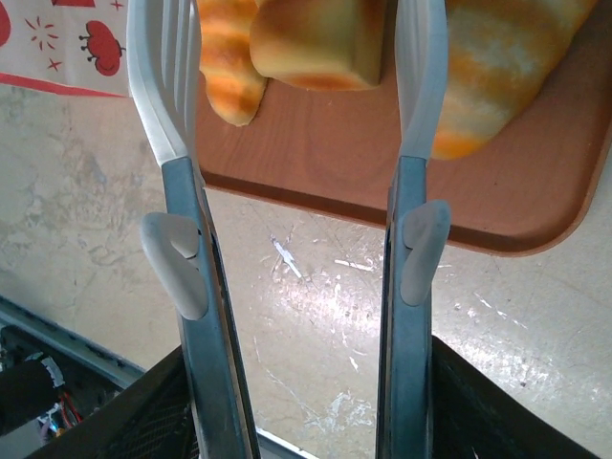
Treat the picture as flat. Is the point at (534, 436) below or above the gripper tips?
Below.
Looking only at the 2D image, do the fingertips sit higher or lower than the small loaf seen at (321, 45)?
Lower.
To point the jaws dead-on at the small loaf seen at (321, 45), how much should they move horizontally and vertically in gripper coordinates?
0.004 m to the right, then 0.068 m up.
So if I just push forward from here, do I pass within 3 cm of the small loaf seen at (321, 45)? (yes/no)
No.
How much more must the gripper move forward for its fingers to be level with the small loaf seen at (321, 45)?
Approximately 0.111 m.
